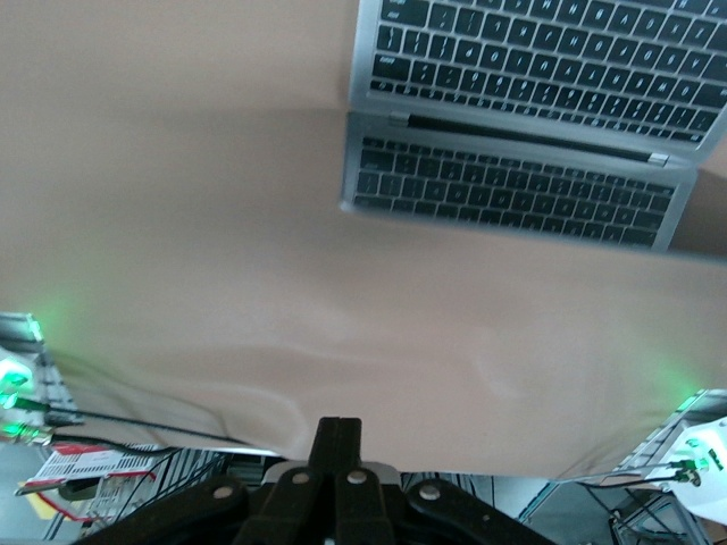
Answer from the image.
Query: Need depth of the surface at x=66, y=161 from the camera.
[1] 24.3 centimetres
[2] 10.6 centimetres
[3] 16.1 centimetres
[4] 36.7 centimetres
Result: [4]
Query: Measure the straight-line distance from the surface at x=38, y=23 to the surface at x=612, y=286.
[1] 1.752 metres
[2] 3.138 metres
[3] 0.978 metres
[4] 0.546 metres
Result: [4]
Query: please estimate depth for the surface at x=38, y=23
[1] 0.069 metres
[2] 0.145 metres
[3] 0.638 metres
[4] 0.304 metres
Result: [4]
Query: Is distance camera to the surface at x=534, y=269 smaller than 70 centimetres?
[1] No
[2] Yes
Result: [2]
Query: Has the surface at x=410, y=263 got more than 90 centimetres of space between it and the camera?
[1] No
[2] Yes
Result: [1]
